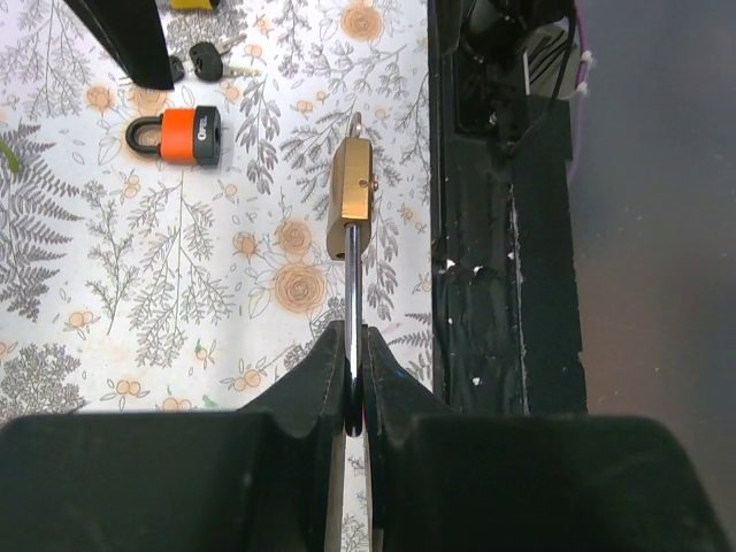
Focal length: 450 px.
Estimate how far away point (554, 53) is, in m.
0.45
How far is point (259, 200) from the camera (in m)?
0.37
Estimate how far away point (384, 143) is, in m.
0.40
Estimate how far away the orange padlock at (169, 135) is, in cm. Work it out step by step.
True size ≈ 7.4 cm
Edge pixels: (125, 135), (220, 135)
Size in pixels = 220 - 125 = 95 px
Depth = focal length × true size / size in pixels = 450 × 7.4 / 95 = 35.1 cm
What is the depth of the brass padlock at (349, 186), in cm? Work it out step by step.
True size ≈ 1.2 cm
Edge pixels: (331, 185), (374, 188)
Size in pixels = √((374 - 331)² + (188 - 185)²) = 43 px
Depth = focal length × true size / size in pixels = 450 × 1.2 / 43 = 12.6 cm
